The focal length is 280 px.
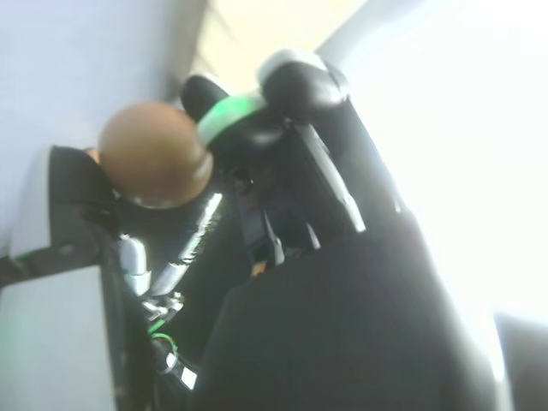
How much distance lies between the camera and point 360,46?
0.50m

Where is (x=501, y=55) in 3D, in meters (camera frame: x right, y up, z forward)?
(0.294, 0.231, 0.391)

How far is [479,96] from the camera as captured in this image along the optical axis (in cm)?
43.8

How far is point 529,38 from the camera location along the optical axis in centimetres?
36.3

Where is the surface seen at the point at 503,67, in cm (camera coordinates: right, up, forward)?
(30.1, 21.8, 39.8)

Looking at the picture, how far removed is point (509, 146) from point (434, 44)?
204mm

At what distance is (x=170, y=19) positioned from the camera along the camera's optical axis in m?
0.22

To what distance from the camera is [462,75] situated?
43.6cm

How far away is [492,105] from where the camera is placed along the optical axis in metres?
0.43

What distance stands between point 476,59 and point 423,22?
97 millimetres

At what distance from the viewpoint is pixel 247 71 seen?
265 millimetres

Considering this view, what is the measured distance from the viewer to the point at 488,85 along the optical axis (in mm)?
423

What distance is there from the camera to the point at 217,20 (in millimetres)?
239

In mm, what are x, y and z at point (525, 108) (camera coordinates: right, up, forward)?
(343, 163, 410)
